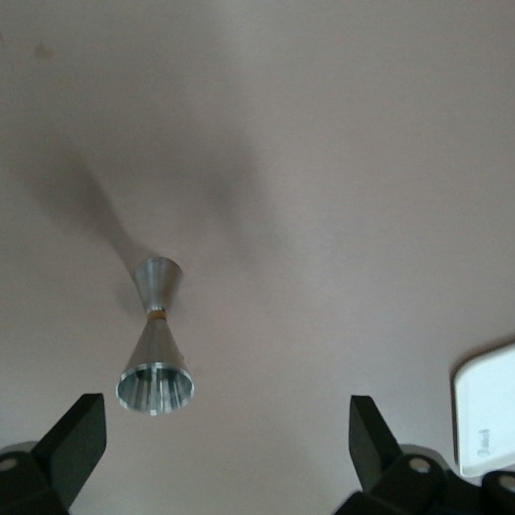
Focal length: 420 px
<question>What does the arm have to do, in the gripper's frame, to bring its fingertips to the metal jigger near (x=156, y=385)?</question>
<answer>left by 2.1 inches, then down by 1.0 inches, then forward by 4.0 inches</answer>
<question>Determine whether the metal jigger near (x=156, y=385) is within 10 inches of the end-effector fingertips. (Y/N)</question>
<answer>Y</answer>
